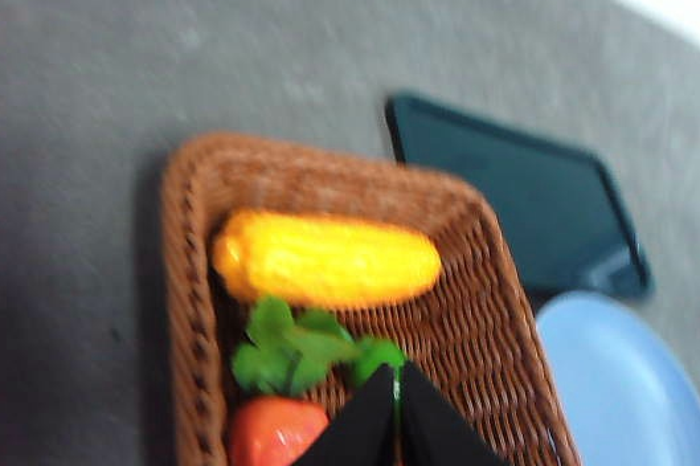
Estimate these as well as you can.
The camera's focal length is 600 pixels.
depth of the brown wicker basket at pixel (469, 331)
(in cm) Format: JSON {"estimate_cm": 35.1}
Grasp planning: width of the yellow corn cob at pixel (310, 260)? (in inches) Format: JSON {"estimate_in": 1.7}
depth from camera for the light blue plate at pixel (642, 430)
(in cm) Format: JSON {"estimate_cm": 45.3}
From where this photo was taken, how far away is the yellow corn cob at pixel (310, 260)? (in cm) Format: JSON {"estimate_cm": 27.6}
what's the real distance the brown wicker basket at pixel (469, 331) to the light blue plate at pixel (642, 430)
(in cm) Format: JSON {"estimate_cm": 19.6}
